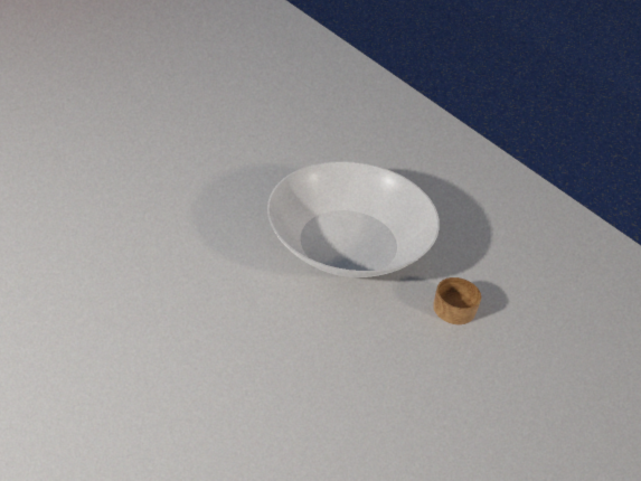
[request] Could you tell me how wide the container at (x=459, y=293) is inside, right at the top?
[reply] 30 millimetres
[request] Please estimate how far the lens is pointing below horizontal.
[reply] 42 deg
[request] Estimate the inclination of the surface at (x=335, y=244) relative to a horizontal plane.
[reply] 0 deg
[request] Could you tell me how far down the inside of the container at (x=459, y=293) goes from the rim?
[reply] 14 millimetres
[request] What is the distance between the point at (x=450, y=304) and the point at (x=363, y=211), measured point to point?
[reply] 115 millimetres
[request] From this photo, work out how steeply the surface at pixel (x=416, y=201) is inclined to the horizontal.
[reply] 55 deg
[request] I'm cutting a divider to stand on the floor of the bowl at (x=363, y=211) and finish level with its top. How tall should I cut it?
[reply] 31 millimetres
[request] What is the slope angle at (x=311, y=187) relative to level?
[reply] 49 deg
